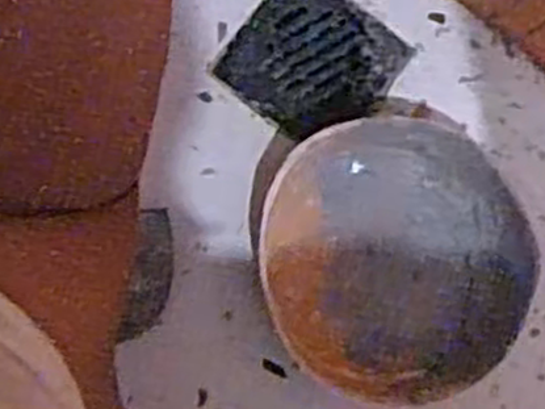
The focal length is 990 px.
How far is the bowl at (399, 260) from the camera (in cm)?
68.1
